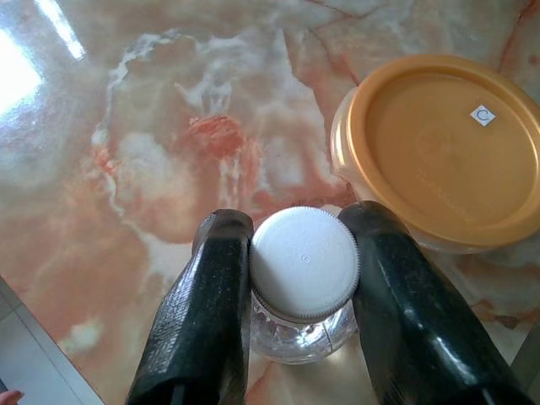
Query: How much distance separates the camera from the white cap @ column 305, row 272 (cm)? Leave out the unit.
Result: 7.8
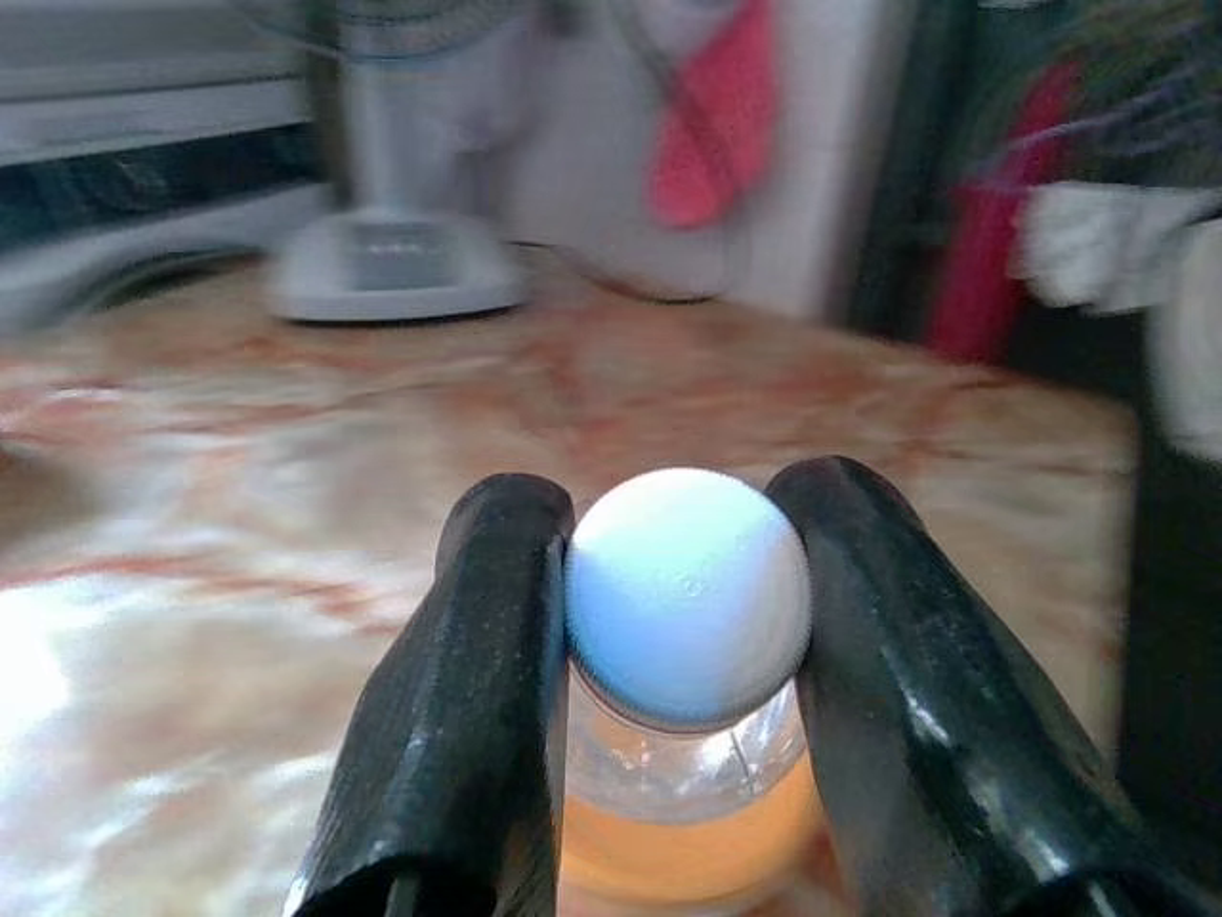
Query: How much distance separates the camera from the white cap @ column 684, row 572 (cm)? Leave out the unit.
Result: 8.1
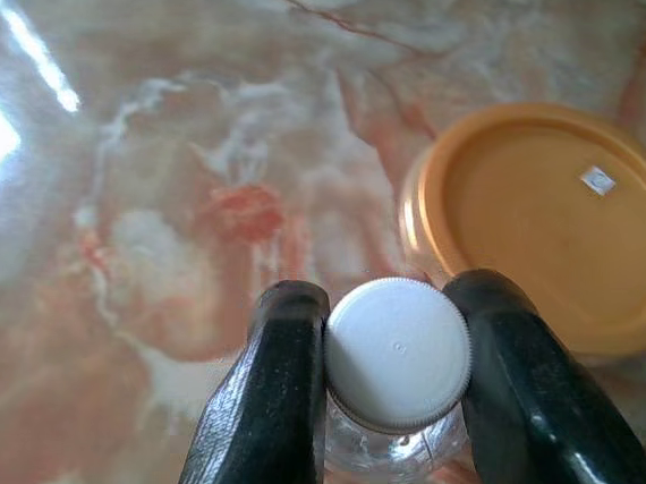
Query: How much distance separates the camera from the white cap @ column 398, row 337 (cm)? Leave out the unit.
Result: 8.1
